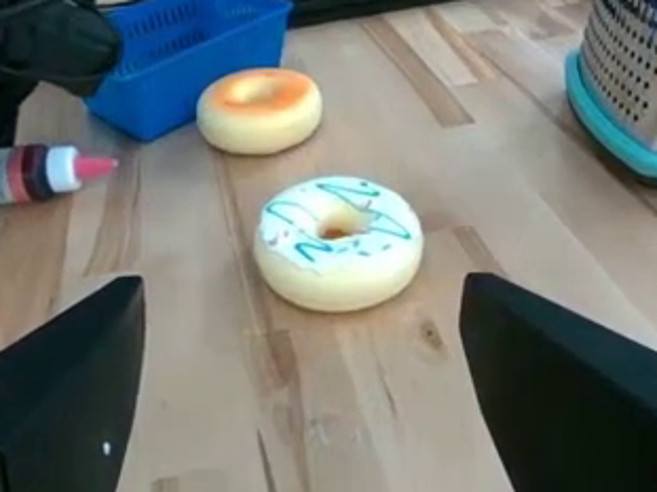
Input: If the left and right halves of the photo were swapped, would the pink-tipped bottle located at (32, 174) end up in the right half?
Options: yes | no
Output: yes
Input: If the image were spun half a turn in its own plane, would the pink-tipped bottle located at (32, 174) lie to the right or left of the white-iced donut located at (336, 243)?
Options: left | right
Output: right
